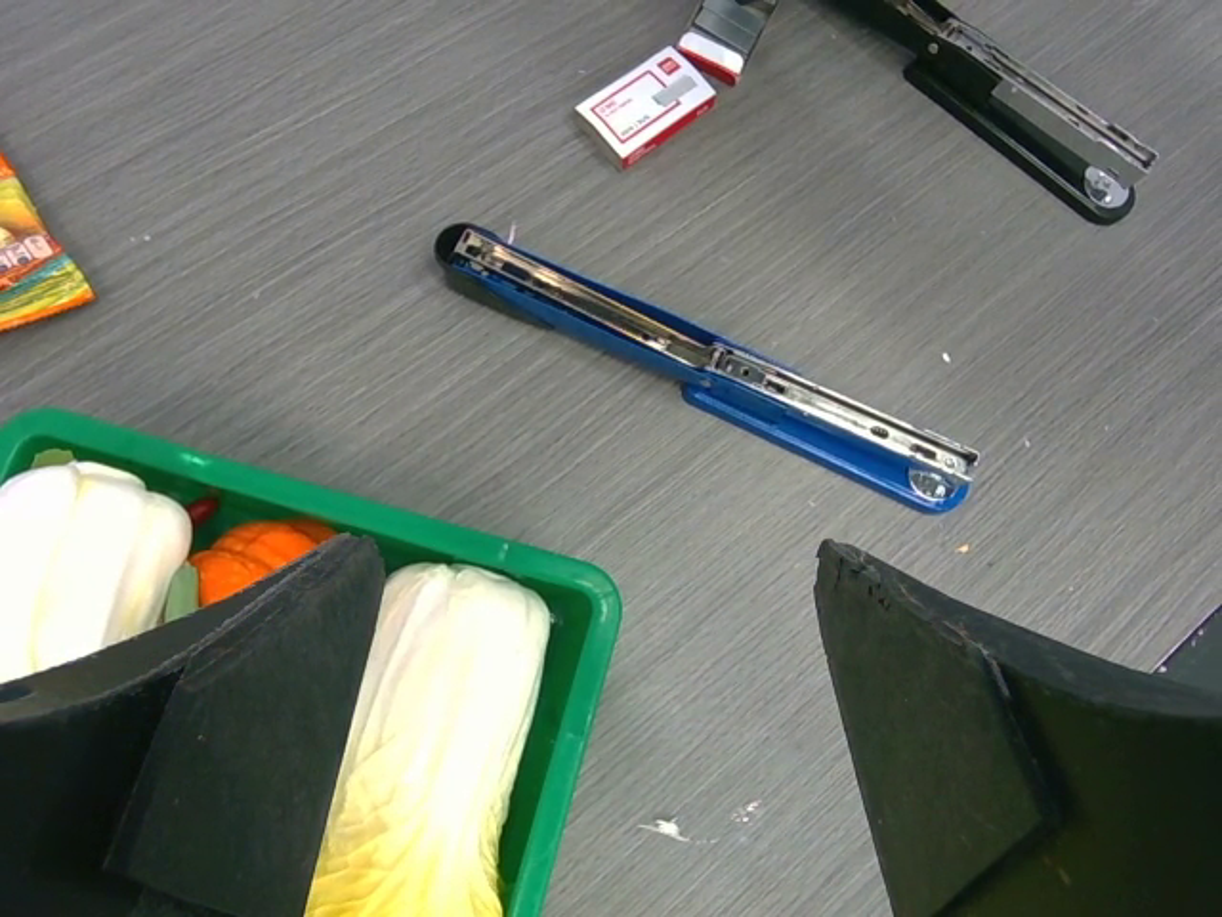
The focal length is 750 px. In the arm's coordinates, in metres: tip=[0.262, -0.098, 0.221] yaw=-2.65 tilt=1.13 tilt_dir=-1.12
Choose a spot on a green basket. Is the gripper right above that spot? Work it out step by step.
Green basket: at (579, 593)
Where the gripper would land: (561, 603)
Gap right in the picture ≈ 0.006 m
Gap up in the picture ≈ 0.003 m
Picture right, in the arm's axes = (cos(yaw), sin(yaw)) = (cos(-2.65), sin(-2.65)) = (-0.882, -0.472)
Picture up, in the arm's axes = (-sin(yaw), cos(yaw)) = (0.472, -0.882)
Move = gap right · picture right + gap up · picture up = 0.006 · (-0.882, -0.472) + 0.003 · (0.472, -0.882) = (-0.004, -0.005) m
Target = tip + move = (0.262, -0.098) + (-0.004, -0.005) = (0.258, -0.103) m
Length of the move = √((-0.004)² + (-0.005)²) = 0.006 m
Lined up (within 0.02 m)? 0.006 < 0.02, so yes
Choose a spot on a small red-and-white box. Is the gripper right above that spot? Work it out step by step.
Small red-and-white box: at (659, 96)
Where the gripper would land: (561, 603)
Gap right in the picture ≈ 0.050 m
Gap up in the picture ≈ 0.268 m
Picture right, in the arm's axes = (cos(yaw), sin(yaw)) = (cos(-2.65), sin(-2.65)) = (-0.882, -0.472)
Picture up, in the arm's axes = (-sin(yaw), cos(yaw)) = (0.472, -0.882)
Move = gap right · picture right + gap up · picture up = 0.050 · (-0.882, -0.472) + 0.268 · (0.472, -0.882) = (0.082, -0.260) m
Target = tip + move = (0.262, -0.098) + (0.082, -0.260) = (0.344, -0.358) m
Length of the move = √(0.082² + (-0.260)²) = 0.273 m
Lined up (within 0.02 m)? 0.273 ≥ 0.02, so no
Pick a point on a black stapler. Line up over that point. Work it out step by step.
Black stapler: at (1089, 161)
Where the gripper would land: (561, 603)
Gap right in the picture ≈ 0.295 m
Gap up in the picture ≈ 0.248 m
Picture right, in the arm's axes = (cos(yaw), sin(yaw)) = (cos(-2.65), sin(-2.65)) = (-0.882, -0.472)
Picture up, in the arm's axes = (-sin(yaw), cos(yaw)) = (0.472, -0.882)
Move = gap right · picture right + gap up · picture up = 0.295 · (-0.882, -0.472) + 0.248 · (0.472, -0.882) = (-0.143, -0.358) m
Target = tip + move = (0.262, -0.098) + (-0.143, -0.358) = (0.119, -0.456) m
Length of the move = √((-0.143)² + (-0.358)²) = 0.386 m
Lined up to begin with (within 0.02 m)? 0.386 ≥ 0.02, so no
